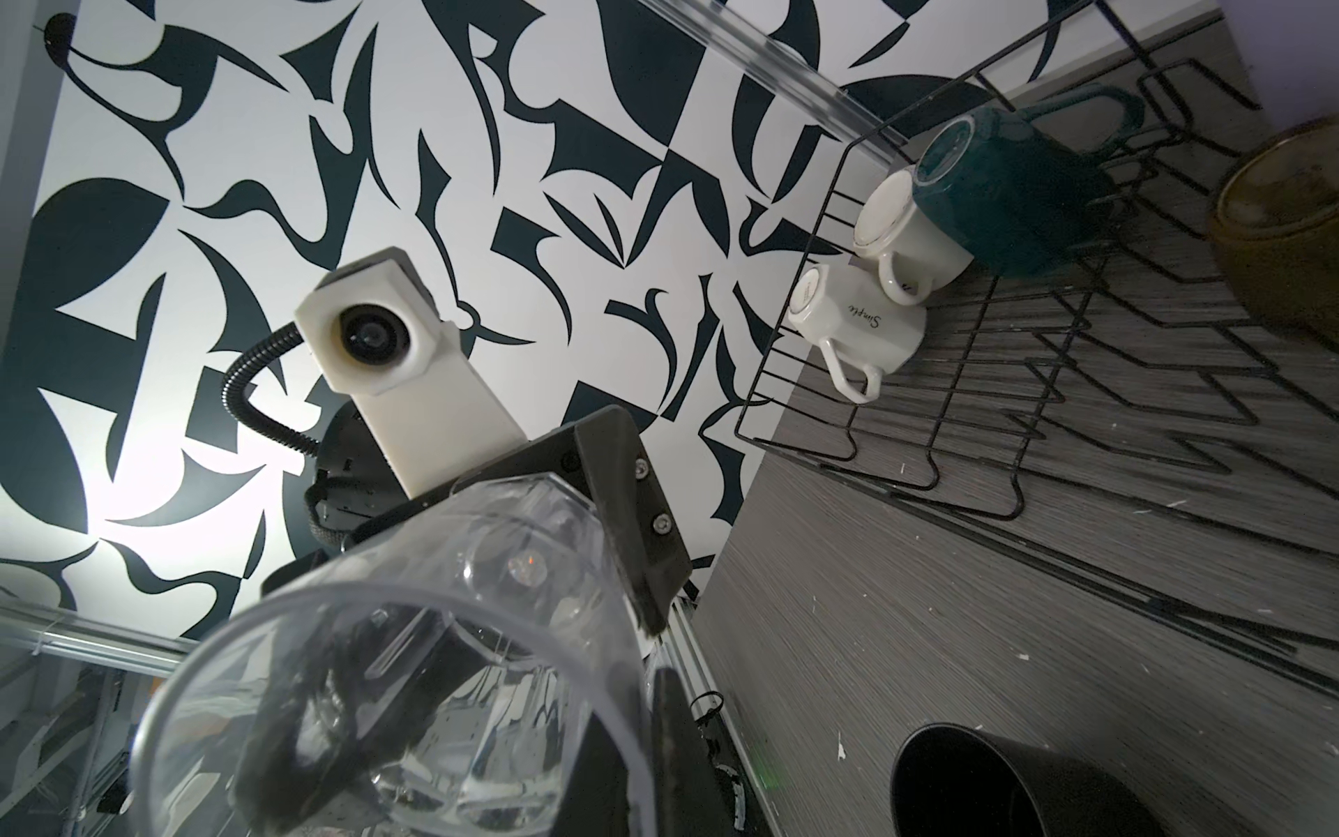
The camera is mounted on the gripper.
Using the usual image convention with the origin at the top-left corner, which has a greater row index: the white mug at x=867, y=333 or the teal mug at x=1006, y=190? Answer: the white mug
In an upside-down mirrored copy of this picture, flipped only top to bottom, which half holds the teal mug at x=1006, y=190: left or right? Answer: right
